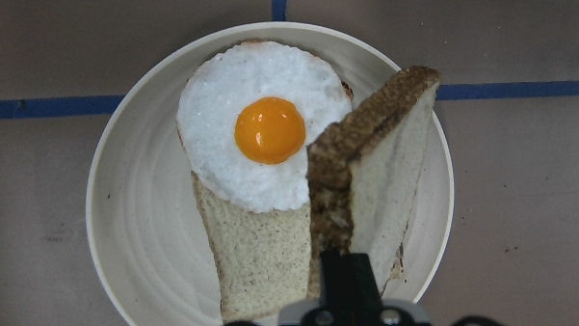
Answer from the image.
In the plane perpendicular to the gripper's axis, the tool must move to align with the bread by 2 cm right and 4 cm up.
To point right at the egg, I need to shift 3 cm left and 5 cm up.
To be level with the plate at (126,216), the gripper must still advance 8 cm.
